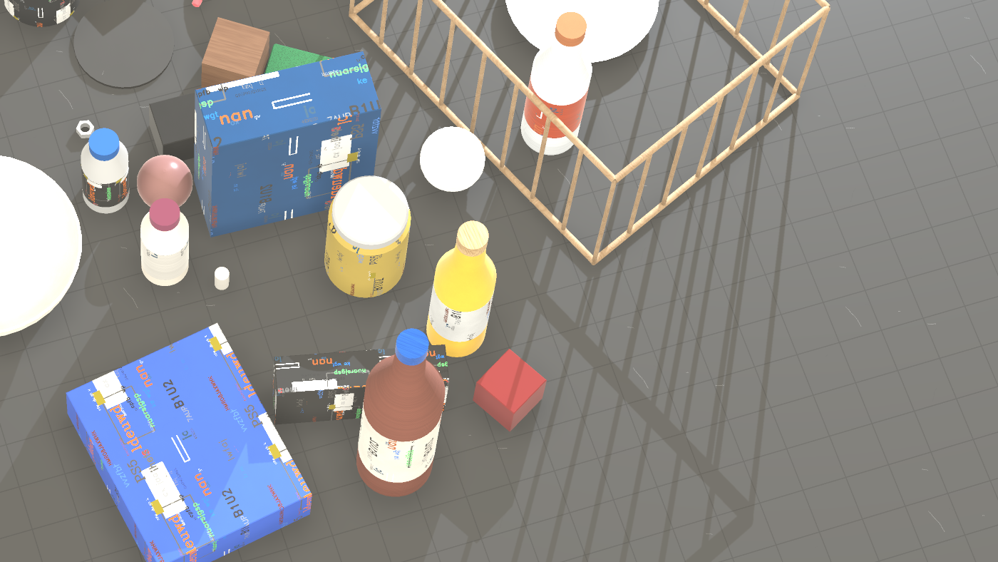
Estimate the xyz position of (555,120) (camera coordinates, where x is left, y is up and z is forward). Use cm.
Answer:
(-5.5, 15.7, 358.2)

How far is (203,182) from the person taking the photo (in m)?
3.669

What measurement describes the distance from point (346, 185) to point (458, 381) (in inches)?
9.18

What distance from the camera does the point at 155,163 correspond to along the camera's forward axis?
3691 mm

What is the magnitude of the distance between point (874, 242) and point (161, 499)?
793mm

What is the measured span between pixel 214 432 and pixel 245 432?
3.1 cm

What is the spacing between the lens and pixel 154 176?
12.089 ft

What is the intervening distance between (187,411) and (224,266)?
0.635 feet

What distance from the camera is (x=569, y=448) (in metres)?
3.661

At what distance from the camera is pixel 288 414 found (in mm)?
3624

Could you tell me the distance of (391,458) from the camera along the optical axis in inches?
138.97

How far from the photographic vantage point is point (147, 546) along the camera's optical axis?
3.528 m

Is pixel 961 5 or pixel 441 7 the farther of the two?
pixel 961 5

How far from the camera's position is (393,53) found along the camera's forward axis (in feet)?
12.516

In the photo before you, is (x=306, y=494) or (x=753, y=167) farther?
(x=753, y=167)

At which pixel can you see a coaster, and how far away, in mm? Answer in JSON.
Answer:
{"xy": [123, 43], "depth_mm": 3798}

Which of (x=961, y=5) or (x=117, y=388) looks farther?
(x=961, y=5)

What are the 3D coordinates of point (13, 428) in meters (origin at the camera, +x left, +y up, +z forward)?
(0.480, -0.146, 3.622)
